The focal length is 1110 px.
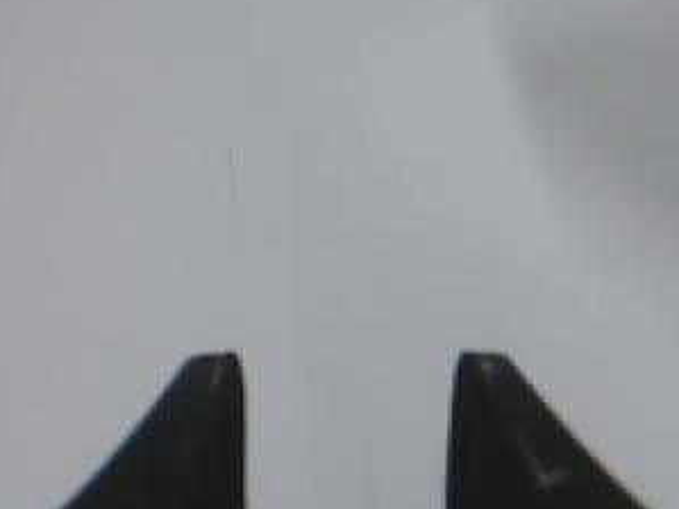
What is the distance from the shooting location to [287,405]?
40.3 cm

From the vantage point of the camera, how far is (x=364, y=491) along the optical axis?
0.383 m

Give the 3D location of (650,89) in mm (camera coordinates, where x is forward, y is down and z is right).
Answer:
(495, -73, 138)

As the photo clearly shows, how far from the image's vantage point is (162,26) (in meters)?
0.527

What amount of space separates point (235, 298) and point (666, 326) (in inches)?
6.33

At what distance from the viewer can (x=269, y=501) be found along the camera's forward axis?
382 mm

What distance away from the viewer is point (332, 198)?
0.460 m

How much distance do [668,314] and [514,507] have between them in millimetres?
351

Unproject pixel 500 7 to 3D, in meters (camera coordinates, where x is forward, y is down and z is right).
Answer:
(0.531, -0.119, 0.078)

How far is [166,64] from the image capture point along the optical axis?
20.12 inches

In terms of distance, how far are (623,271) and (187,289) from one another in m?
0.168

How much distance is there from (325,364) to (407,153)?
0.108m

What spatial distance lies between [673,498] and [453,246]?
12.2cm

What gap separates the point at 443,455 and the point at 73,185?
19.2 centimetres

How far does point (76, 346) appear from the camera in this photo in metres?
0.419

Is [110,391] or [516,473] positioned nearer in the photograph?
[516,473]

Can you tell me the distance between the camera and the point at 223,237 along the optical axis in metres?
0.448

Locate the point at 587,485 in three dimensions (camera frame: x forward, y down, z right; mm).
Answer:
(92, 18, 20)

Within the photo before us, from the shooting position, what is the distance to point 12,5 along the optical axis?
53.8cm

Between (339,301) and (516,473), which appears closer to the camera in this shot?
(516,473)
